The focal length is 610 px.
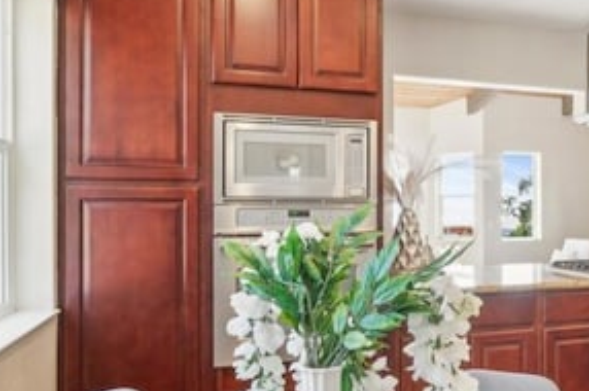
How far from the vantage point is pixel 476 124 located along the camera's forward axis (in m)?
7.81

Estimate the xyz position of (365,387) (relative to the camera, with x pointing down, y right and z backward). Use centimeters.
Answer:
(29, 11, -91)

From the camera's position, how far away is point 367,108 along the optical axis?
279cm

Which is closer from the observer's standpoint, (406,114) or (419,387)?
(419,387)

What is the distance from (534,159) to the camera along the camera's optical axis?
782cm

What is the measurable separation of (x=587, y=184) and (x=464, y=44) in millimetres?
5113

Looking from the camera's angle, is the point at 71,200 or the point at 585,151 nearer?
the point at 71,200

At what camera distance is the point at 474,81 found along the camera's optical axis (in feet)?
12.2

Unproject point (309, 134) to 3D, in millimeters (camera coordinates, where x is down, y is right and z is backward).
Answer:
(-265, 83, -2697)

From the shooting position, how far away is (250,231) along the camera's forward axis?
2640mm

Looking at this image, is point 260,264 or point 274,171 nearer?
point 260,264

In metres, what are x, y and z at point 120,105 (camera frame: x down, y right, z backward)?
(-0.35, -0.66, -2.57)

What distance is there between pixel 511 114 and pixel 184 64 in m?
6.16

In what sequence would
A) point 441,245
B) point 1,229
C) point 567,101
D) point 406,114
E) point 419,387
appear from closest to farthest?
point 1,229
point 419,387
point 441,245
point 567,101
point 406,114

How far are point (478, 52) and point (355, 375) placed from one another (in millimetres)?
3223

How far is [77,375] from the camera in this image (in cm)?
251

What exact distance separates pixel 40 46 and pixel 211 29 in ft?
2.07

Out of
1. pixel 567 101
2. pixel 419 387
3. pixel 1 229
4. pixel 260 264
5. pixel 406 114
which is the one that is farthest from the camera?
pixel 406 114

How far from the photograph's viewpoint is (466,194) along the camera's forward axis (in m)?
7.97

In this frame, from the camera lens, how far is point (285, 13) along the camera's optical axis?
2.71 metres

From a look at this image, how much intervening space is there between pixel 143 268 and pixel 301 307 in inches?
68.4

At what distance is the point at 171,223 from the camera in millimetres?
2588

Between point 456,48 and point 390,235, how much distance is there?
1.30 meters
